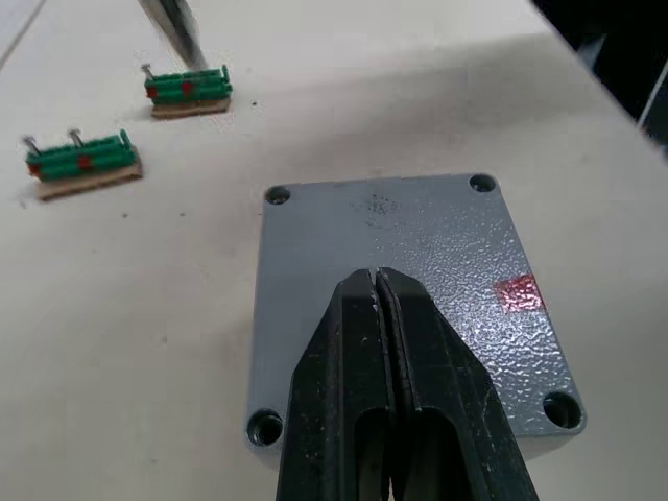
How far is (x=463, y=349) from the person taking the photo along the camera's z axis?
0.077m

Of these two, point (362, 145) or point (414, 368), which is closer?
point (414, 368)

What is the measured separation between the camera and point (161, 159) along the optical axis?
0.220m

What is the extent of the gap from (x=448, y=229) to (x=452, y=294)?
2.1cm

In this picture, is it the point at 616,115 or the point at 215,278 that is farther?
the point at 616,115

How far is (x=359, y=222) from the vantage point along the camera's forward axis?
11.8 cm

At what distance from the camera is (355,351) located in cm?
6.9

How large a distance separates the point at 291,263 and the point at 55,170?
0.164m

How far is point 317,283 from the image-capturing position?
0.351 ft

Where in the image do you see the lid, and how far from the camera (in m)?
(416,235), 0.115 m

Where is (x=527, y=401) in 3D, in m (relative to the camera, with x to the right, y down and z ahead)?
(0.042, 0.033, 0.089)

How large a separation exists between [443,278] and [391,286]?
0.018m

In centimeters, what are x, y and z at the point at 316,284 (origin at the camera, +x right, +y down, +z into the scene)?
(-0.5, 0.9, 10.7)

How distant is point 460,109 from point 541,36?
10.8 cm

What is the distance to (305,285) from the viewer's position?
107 mm

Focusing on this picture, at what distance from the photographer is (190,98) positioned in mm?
240

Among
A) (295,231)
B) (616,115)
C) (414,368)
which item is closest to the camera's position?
(414,368)

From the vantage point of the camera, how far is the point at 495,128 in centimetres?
22.5
